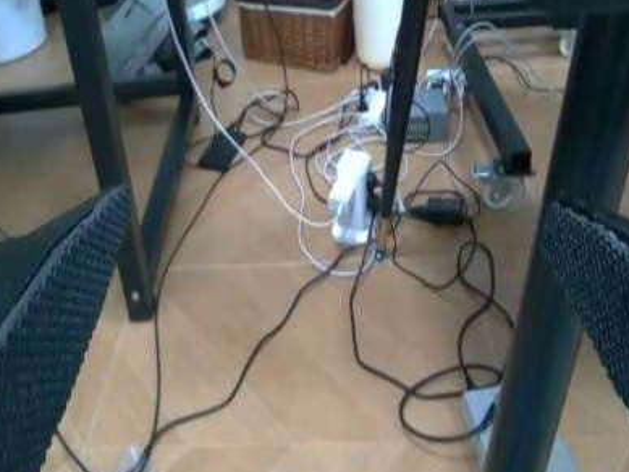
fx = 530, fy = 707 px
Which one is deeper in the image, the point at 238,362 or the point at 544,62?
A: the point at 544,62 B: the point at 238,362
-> A
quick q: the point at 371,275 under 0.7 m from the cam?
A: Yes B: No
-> B
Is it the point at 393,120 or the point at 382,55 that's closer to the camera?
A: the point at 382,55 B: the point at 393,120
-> B
